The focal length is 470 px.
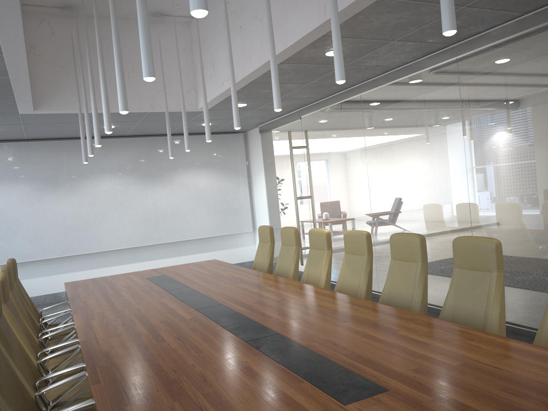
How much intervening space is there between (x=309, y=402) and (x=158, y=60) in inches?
278

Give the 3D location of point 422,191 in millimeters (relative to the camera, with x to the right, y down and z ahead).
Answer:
(2078, -198, 6641)

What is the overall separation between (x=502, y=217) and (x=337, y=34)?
3402mm

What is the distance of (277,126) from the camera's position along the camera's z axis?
10386mm

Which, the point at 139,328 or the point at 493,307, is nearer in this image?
the point at 493,307

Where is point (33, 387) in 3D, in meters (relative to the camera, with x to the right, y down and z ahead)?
(-1.80, 1.36, 3.56)

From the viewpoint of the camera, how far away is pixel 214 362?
9.67 feet

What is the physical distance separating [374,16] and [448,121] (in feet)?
6.89

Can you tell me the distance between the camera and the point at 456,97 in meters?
5.95

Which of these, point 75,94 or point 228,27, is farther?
point 75,94

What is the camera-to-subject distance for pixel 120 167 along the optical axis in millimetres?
10655

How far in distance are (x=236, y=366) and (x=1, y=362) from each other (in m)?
1.55

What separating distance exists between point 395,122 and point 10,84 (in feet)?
16.8

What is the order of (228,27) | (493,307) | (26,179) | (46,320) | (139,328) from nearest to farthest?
(493,307)
(139,328)
(228,27)
(46,320)
(26,179)

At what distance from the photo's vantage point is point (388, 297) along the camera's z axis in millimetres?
4563

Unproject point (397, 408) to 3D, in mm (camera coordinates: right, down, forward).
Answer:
(550, 906, 2117)

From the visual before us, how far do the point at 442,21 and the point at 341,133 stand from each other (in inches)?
231

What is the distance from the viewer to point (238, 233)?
39.6ft

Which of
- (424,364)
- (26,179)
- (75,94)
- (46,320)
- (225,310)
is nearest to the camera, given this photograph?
(424,364)

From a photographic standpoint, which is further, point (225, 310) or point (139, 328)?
point (225, 310)

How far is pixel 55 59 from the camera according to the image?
24.2 ft

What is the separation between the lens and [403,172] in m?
6.95

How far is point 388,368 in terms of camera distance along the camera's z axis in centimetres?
257
